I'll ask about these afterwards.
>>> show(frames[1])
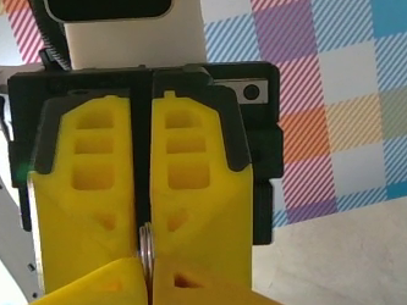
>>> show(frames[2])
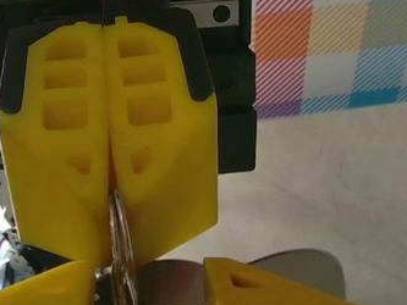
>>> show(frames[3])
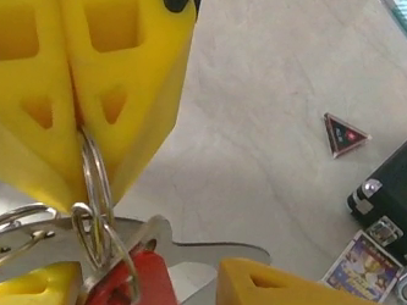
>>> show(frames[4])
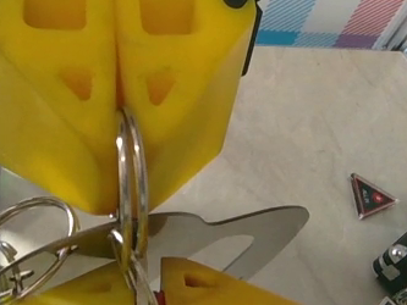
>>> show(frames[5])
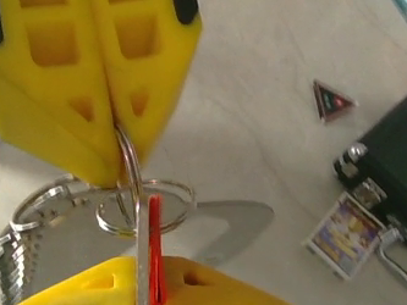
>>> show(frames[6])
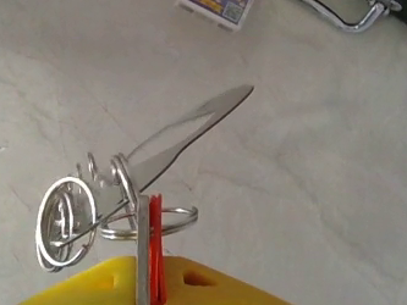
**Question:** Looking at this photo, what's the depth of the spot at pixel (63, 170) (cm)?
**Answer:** 38.4 cm.

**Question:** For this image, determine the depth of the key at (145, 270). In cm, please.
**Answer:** 7.7 cm.

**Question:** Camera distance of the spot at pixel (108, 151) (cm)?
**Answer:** 39.4 cm.

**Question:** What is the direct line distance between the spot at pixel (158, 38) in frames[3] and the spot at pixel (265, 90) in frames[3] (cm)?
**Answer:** 62.5 cm.

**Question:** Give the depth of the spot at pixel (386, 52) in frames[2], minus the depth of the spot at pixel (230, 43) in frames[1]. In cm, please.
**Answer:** 10.9 cm.

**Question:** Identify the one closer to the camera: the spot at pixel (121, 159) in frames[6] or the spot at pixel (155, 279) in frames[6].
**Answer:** The spot at pixel (155, 279) in frames[6].

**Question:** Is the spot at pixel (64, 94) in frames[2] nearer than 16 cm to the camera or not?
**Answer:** Yes.

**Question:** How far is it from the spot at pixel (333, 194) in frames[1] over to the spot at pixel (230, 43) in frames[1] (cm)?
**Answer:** 33.0 cm.

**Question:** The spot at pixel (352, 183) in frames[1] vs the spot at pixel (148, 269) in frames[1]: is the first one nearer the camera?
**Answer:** No.

